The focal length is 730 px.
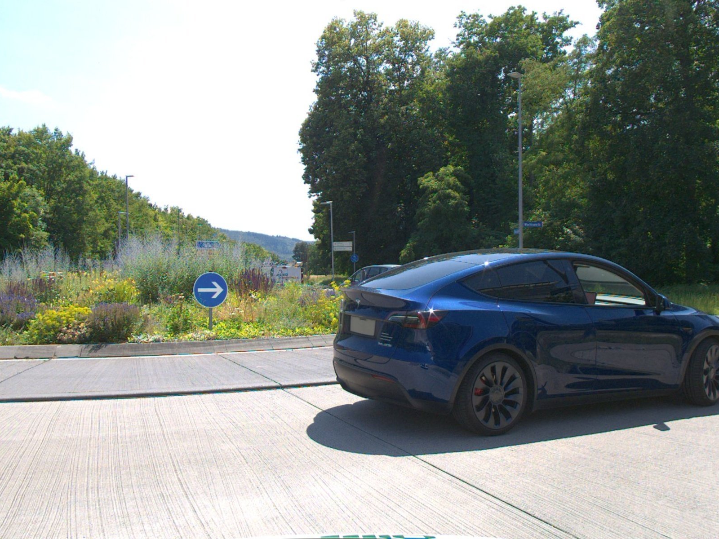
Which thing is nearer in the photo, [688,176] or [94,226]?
[688,176]

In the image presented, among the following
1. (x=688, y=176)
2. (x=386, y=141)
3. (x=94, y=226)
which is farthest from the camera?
(x=94, y=226)

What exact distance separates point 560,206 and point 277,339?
32272 mm

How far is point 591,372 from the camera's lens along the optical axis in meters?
6.96

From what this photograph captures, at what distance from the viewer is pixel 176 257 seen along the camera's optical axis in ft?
52.2

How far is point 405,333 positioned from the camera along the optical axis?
6.11 metres

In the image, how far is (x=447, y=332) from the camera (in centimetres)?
621

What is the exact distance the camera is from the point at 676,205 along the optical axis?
34897 mm

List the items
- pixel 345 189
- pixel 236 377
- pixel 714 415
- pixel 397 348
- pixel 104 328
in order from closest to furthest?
pixel 397 348
pixel 714 415
pixel 236 377
pixel 104 328
pixel 345 189

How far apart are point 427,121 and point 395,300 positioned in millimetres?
53570

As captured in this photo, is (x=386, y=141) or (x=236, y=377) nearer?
(x=236, y=377)

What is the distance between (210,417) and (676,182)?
32838 mm

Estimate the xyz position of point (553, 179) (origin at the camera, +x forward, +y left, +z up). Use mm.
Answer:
(43256, -11493, 5073)

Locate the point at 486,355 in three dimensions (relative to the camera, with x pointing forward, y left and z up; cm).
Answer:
(666, -116, -75)

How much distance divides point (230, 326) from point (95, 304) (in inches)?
117

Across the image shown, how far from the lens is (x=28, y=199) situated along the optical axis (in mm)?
59435

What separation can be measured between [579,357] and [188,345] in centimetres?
640

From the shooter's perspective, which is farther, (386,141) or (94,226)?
(94,226)

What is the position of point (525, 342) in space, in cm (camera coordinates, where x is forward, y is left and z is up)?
(648, -146, -62)

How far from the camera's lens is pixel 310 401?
306 inches

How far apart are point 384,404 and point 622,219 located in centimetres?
3383

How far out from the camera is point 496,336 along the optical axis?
644 centimetres

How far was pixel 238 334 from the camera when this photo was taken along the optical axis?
1189cm
